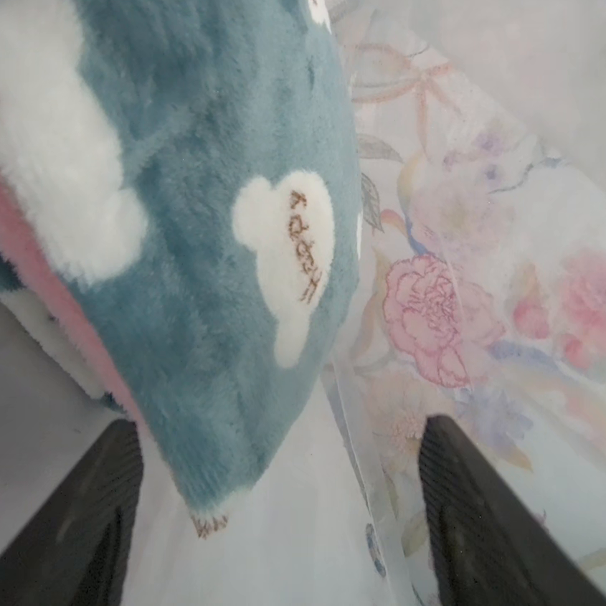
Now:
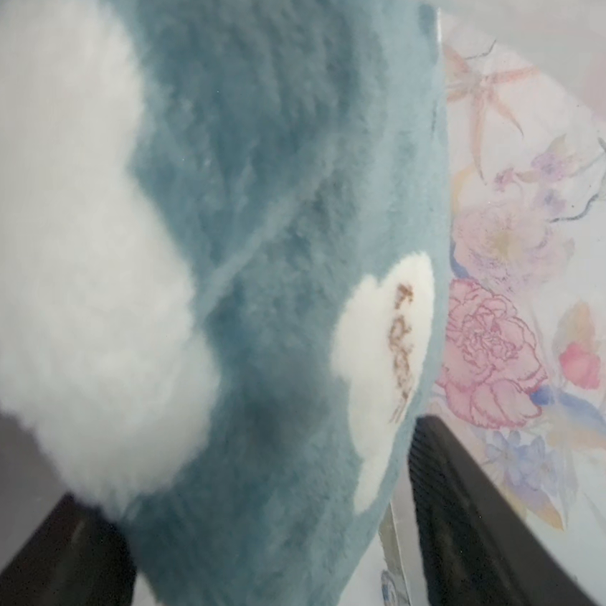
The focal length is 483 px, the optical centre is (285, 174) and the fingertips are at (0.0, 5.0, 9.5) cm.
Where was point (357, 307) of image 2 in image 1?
[253, 196]
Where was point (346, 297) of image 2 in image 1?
[240, 185]
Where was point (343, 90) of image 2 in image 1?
[215, 41]
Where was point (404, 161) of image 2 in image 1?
[283, 99]
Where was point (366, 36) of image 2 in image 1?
[229, 8]
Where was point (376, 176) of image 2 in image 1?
[256, 105]
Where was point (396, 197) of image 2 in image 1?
[280, 125]
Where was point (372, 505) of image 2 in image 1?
[295, 368]
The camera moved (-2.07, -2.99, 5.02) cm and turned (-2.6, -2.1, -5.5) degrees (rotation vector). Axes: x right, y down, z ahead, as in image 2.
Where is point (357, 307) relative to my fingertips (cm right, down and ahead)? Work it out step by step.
In image 1: (253, 196)
Lens distortion: small
Corrected for the turn = (253, 196) rotated by (2.6, 2.1, 5.5) degrees = (270, 172)
Disparity in y = 172 - 307 = -135 px
Pixels from centre = 172 - 174 = -2 px
Depth = (focal length * move down - pixels from centre * move ahead) / disparity = (483 * (-2.99) - (-2) * 5.02) / (-135) = (-1444.17 - (-10.04)) / (-135) = -1434.13 / (-135) = 10.6 cm
Right of the camera ≈ 1.6 cm
Down from the camera ≈ 2.7 cm
Offset = (right, down, depth) - fingertips = (1.6, 2.7, 10.6) - (0.0, 5.0, 9.5) = (1.6, -2.3, 1.1) cm
Between the fingers? no
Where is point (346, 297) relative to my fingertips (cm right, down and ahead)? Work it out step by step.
In image 1: (240, 185)
Lens distortion: small
Corrected for the turn = (240, 185) rotated by (2.6, 2.1, 5.5) degrees = (258, 160)
Disparity in y = 160 - 297 = -137 px
Pixels from centre = 160 - 174 = -14 px
Depth = (focal length * move down - pixels from centre * move ahead) / disparity = (483 * (-2.99) - (-14) * 5.02) / (-137) = (-1444.17 - (-70.28)) / (-137) = -1373.89 / (-137) = 10.0 cm
Right of the camera ≈ 1.3 cm
Down from the camera ≈ 2.4 cm
Offset = (right, down, depth) - fingertips = (1.3, 2.4, 10.0) - (0.0, 5.0, 9.5) = (1.3, -2.6, 0.5) cm
Between the fingers? no
